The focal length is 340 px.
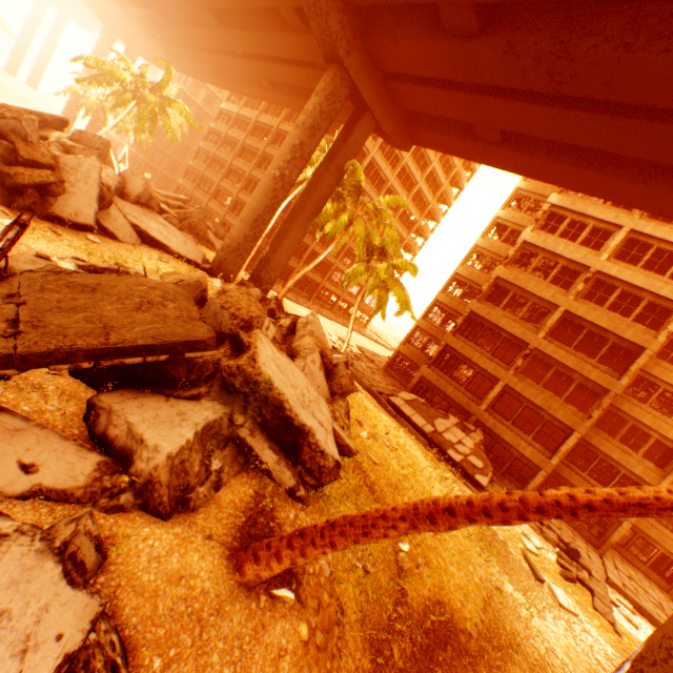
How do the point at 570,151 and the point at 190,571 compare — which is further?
the point at 570,151

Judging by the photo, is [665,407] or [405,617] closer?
[405,617]

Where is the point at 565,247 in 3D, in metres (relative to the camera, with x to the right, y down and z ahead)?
(15.19, -5.90, 22.34)

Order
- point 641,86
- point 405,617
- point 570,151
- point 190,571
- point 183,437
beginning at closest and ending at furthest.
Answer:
point 190,571 → point 183,437 → point 405,617 → point 641,86 → point 570,151

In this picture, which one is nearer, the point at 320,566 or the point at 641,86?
the point at 320,566

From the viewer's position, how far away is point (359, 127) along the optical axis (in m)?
20.7

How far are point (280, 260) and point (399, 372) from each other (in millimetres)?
19116

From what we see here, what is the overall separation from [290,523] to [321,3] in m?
21.0

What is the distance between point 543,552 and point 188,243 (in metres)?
24.7

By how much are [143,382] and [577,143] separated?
1905cm

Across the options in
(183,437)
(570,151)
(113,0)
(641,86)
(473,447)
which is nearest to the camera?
(183,437)

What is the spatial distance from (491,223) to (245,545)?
32.7 metres

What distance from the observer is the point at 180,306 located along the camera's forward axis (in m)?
6.19

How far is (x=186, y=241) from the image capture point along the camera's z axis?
778 inches

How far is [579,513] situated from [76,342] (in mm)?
6412

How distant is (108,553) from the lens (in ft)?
12.5

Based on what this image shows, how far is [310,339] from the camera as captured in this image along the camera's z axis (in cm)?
1253

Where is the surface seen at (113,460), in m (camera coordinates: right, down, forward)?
(-3.13, 1.73, 4.71)

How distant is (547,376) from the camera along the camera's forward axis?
2142 centimetres

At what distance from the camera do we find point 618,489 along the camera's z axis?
349 centimetres

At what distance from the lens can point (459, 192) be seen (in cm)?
5181

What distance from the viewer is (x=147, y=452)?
4.66 m

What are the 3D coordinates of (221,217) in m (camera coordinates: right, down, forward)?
(-13.92, -14.43, 40.69)
